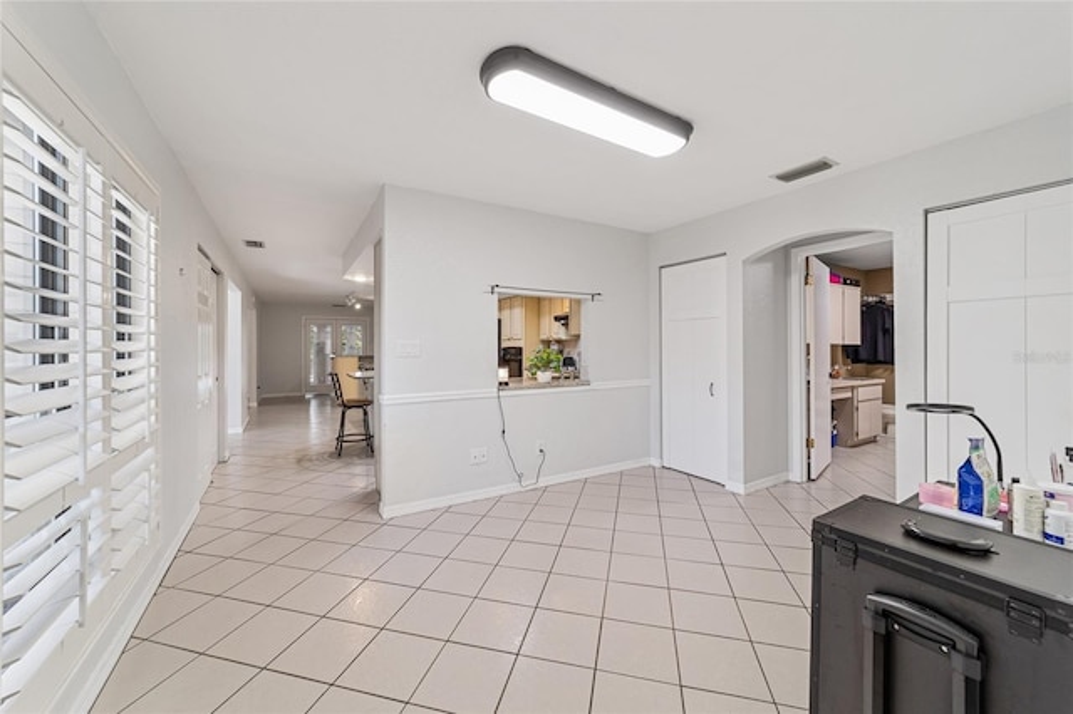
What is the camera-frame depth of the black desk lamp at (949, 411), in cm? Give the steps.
Opposite edges: (907, 404), (1003, 481)
Actual span parallel to the image plane ≈ 41.0 cm
Span in the image = √((1003 − 907)² + (481 − 404)²) = 123 px
Focal length ≈ 440 px
Distance from the camera = focal length × actual span / span in the image = 440 × 41.0 / 123 = 146.7 cm
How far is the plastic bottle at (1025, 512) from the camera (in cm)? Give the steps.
Opposite edges: (1029, 484), (1024, 537)
Actual span parallel to the image plane ≈ 14.9 cm
Span in the image = √((1029 − 1024)² + (537 − 484)²) = 53 px
Distance from the camera = focal length × actual span / span in the image = 440 × 14.9 / 53 = 123.7 cm
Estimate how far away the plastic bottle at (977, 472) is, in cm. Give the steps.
Opposite edges: (975, 437), (979, 516)
Actual span parallel to the image plane ≈ 24.7 cm
Span in the image = √((979 − 975)² + (516 − 437)²) = 79 px
Distance from the camera = focal length × actual span / span in the image = 440 × 24.7 / 79 = 137.6 cm
